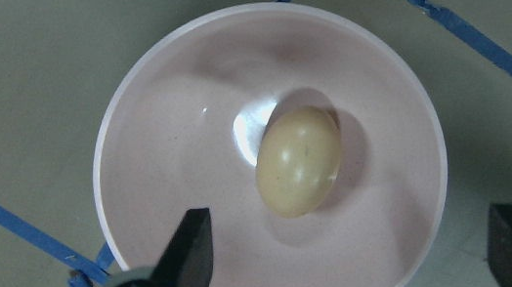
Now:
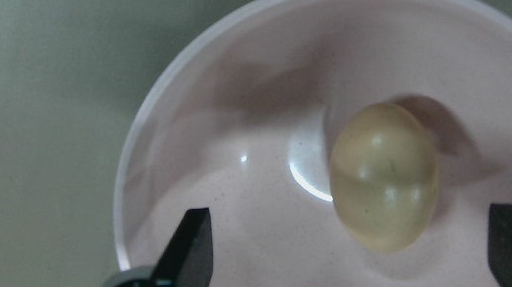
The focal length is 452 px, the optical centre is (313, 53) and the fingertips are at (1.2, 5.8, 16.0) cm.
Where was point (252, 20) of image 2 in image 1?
[244, 15]
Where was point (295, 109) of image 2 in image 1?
[253, 90]
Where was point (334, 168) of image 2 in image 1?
[265, 140]
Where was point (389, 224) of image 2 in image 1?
[290, 193]
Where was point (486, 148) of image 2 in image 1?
[377, 165]
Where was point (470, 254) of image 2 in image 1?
[343, 239]
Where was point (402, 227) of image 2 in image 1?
[298, 200]
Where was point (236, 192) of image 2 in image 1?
[187, 139]
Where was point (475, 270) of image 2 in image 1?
[342, 251]
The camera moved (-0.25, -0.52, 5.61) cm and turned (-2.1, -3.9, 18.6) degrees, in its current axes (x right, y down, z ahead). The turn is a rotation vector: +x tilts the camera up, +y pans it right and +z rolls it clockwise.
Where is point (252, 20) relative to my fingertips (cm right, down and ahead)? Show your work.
Match in image 1: (244, 15)
Lens distortion: small, but the point shifts too little to triangulate reliably
Depth ≈ 15.3 cm
Right of the camera = (x − centre x) × depth / focal length = (252 − 313) × 15.3 / 452 = -2.1 cm
Down from the camera = (y − centre y) × depth / focal length = (20 − 53) × 15.3 / 452 = -1.1 cm
From the fingertips = (right, down, depth) − fingertips = (-2.1, -1.1, 15.3) − (1.2, 5.8, 16.0) = (-3.3, -6.9, -0.7) cm
Would closing now pinch that exact spot? no
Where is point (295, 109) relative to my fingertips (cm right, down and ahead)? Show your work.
Match in image 1: (253, 90)
Lens distortion: small
Corrected for the turn = (253, 90) rotated by (2.1, 3.9, -18.6) degrees = (296, 86)
Parallax in y = 86 − 109 = -23 px
Pixels from centre = 86 − 53 = 33 px
Depth = (focal length × move down − pixels from centre × move ahead) / parallax = (452 × (-0.52) − 33 × 5.61) / (-23) = (-235.04 − 185.13) / (-23) = -420.17 / (-23) = 18.3 cm
Right of the camera = (x − centre x) × depth / focal length = (295 − 313) × 18.3 / 452 = -0.7 cm
Down from the camera = (y − centre y) × depth / focal length = (109 − 53) × 18.3 / 452 = 2.3 cm
From the fingertips = (right, down, depth) − fingertips = (-0.7, 2.3, 18.3) − (1.2, 5.8, 16.0) = (-1.9, -3.5, 2.3) cm
Would closing now pinch that exact spot? no
